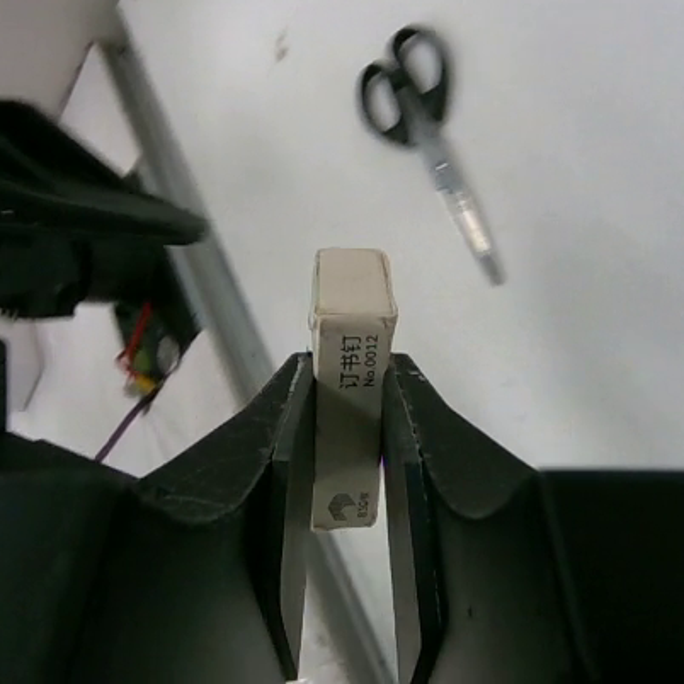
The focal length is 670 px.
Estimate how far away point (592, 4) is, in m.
0.305
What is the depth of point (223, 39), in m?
0.538
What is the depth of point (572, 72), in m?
0.311
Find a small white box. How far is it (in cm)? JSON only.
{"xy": [356, 313], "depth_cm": 12.3}
